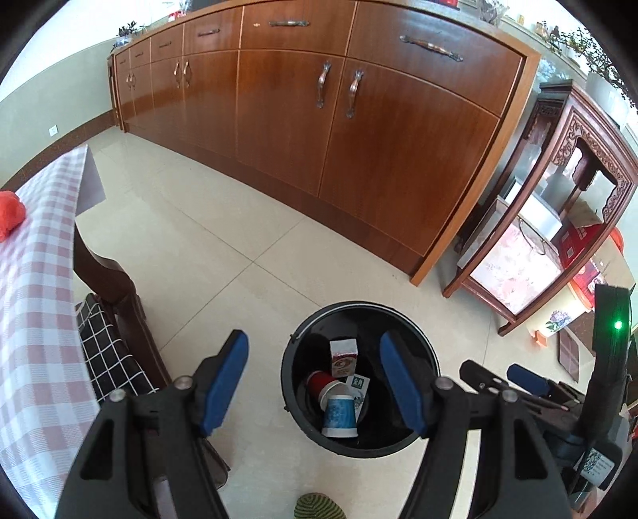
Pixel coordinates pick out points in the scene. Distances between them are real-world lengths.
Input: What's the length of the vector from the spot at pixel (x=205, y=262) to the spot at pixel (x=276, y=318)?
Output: 282 mm
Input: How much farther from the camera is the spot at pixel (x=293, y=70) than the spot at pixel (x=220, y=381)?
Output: 420 mm
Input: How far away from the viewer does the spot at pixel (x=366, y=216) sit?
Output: 708 mm
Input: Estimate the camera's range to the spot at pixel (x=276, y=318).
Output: 613 mm
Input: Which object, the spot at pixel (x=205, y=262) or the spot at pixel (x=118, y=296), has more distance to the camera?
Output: The spot at pixel (x=205, y=262)
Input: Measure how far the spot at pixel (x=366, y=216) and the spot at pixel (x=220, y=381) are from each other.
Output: 691 mm
